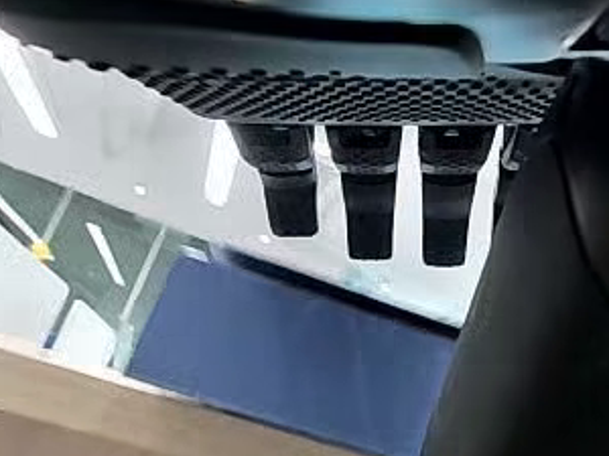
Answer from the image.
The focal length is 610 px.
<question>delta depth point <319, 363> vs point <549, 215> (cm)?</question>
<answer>approx. 12.2 centimeters</answer>
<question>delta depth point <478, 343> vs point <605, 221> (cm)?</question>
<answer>approx. 2.1 centimeters</answer>
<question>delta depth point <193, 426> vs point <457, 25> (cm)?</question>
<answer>approx. 12.9 centimeters</answer>
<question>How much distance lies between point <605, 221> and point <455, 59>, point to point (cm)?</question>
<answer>approx. 2.3 centimeters</answer>
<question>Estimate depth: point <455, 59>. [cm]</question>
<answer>approx. 6.3 centimeters</answer>
